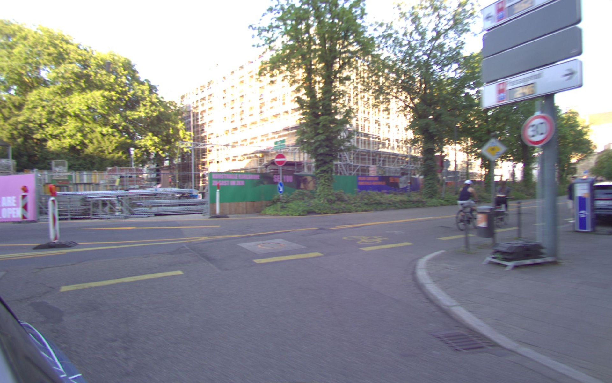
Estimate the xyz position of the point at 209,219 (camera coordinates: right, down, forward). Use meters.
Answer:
(-3.99, 1.21, 13.85)

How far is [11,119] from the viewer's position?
32.0 metres

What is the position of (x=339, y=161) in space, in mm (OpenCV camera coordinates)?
(1992, -1468, 16410)

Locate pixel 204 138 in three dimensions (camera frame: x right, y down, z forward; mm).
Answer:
(-16051, -8361, 52663)

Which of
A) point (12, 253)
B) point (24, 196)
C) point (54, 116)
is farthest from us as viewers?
point (54, 116)

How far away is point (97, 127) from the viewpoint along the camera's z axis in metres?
37.5

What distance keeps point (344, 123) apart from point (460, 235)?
26.0 ft

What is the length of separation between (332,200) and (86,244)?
10497 mm

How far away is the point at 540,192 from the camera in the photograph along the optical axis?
33.6m

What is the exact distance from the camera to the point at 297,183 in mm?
18646

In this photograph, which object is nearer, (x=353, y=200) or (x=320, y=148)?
(x=320, y=148)

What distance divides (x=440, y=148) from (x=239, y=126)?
30.7m

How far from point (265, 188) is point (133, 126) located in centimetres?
3339

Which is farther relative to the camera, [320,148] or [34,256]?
[320,148]

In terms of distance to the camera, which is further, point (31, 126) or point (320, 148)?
point (31, 126)

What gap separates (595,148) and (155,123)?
6330 cm

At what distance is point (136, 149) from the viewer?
42.2 m

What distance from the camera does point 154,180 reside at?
66776 mm

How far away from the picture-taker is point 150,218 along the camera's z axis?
46.9ft

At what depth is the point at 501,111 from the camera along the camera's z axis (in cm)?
2146

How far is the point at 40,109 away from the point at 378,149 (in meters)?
41.2

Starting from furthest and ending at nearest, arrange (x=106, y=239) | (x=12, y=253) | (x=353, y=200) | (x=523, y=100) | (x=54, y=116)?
(x=54, y=116), (x=353, y=200), (x=106, y=239), (x=12, y=253), (x=523, y=100)

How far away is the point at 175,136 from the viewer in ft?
153
